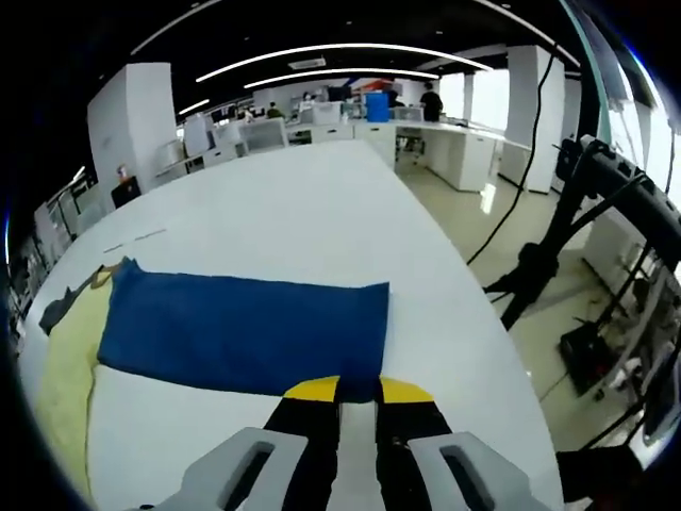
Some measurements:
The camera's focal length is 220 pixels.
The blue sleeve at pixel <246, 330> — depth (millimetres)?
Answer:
The blue sleeve at pixel <246, 330> has a depth from the camera of 144 millimetres.
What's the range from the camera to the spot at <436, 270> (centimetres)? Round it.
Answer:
The distance from the camera to the spot at <436, 270> is 18 centimetres.
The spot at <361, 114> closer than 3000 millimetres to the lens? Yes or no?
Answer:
No
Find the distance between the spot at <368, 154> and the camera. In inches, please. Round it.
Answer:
Measured from the camera, the spot at <368, 154> is 21 inches away.
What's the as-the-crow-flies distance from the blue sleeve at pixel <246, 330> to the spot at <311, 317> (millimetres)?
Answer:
The spot at <311, 317> lies at a distance from the blue sleeve at pixel <246, 330> of about 48 millimetres.
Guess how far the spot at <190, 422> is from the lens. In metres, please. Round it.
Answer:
The spot at <190, 422> lies at roughly 0.09 metres from the camera.
